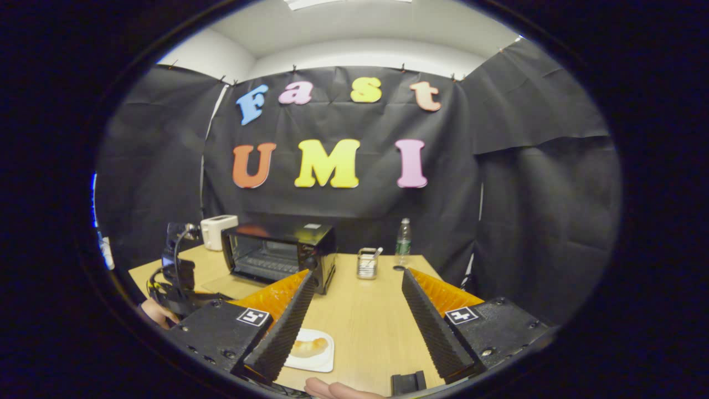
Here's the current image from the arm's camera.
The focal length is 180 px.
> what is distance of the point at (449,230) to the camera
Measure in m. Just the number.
0.880
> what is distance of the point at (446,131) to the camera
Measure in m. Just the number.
0.899
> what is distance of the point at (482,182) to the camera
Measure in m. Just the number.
0.834
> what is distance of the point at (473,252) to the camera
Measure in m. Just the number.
0.834
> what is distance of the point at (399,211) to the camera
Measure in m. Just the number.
0.925
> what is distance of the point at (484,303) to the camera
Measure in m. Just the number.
0.067
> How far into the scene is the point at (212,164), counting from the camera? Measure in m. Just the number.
0.955
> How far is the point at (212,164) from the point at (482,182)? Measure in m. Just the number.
1.797
